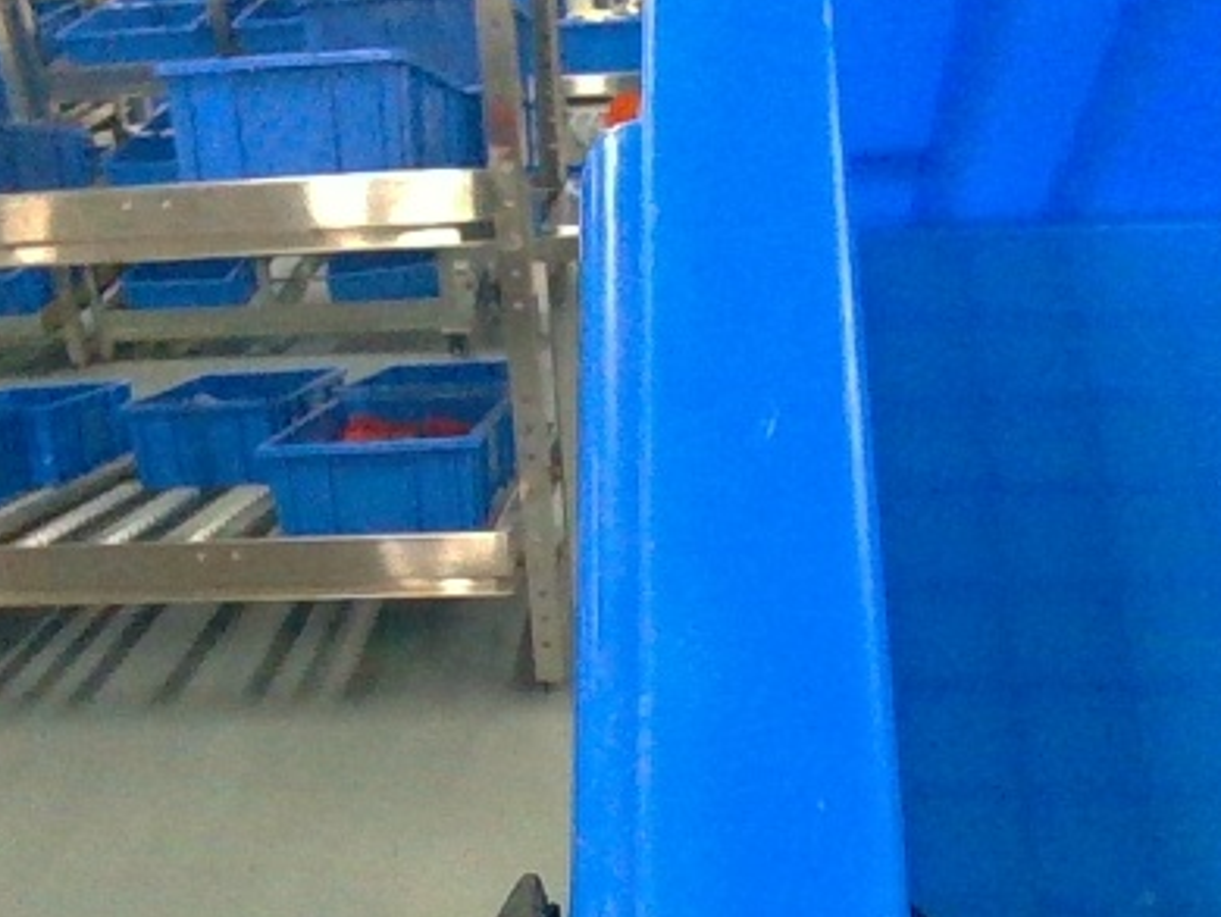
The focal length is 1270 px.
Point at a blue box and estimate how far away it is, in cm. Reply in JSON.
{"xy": [355, 111], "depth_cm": 163.0}
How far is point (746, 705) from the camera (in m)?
0.08
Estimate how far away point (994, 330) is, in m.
0.27
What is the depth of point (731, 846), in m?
0.07
